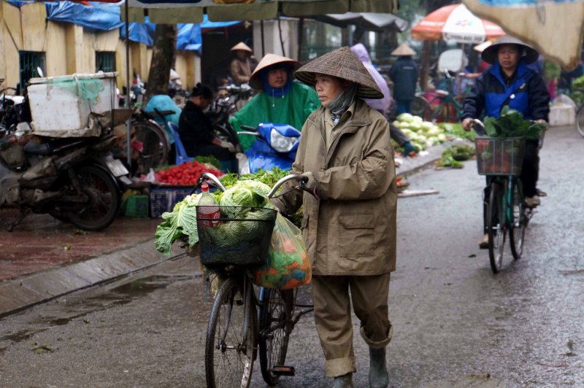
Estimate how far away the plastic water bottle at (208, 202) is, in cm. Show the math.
Endpoints: (205, 182), (207, 227)
Real span ≈ 20.9 cm
Apparent span = √((207 - 205)² + (227 - 182)²) = 45 px
Focal length ≈ 950 px
Distance from the camera = focal length × real span / apparent span = 950 × 20.9 / 45 = 441.2 cm
